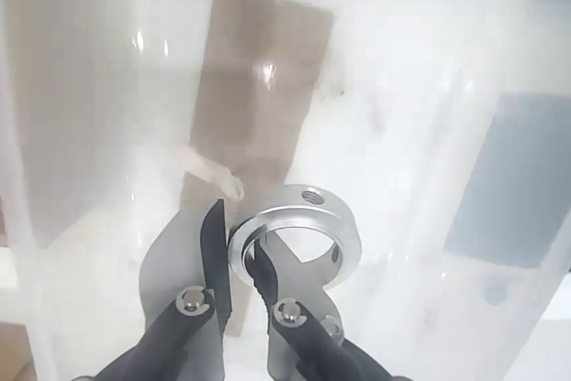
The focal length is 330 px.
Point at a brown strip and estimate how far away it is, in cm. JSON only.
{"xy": [265, 49], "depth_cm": 16.9}
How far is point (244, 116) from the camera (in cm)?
18.3
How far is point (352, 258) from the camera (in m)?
0.13
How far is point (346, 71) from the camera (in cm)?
17.2
